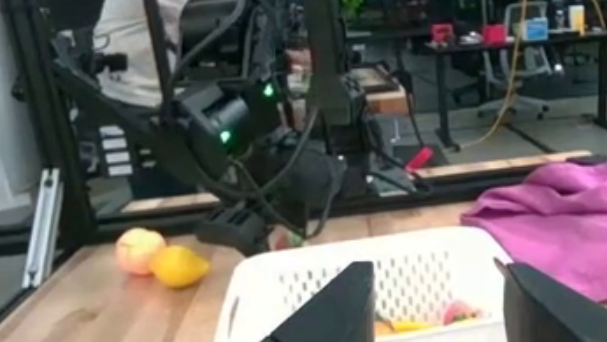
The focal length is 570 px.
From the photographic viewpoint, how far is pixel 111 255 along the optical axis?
749 mm

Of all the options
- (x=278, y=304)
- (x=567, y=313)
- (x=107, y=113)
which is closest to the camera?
(x=567, y=313)

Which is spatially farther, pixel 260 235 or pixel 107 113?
pixel 107 113

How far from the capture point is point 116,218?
841 mm

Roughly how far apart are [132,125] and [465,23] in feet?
11.621

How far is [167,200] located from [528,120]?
403.1 cm

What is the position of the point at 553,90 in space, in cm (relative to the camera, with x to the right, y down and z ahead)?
(197.1, -64.3, 427.9)

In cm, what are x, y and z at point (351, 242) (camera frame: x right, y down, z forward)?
(3.9, 5.7, 45.1)

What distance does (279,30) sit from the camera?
0.532 metres

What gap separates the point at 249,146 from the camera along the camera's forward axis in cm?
52.8

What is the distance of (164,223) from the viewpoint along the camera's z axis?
0.804 m

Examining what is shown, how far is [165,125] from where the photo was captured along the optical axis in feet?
1.656

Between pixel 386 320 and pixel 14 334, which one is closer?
pixel 386 320

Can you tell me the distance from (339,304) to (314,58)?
0.636 metres

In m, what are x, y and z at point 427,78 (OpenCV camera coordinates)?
(0.899, -0.672, 4.067)

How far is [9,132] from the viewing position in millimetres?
3947

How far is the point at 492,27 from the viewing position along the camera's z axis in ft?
12.142

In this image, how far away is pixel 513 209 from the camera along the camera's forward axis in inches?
26.62

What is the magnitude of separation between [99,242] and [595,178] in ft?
2.093

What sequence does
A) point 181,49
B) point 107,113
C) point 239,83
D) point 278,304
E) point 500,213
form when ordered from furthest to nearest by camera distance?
point 107,113, point 500,213, point 181,49, point 239,83, point 278,304

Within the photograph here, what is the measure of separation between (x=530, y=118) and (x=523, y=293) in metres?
4.656

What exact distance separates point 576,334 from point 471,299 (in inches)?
15.35

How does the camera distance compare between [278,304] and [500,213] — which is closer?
[278,304]
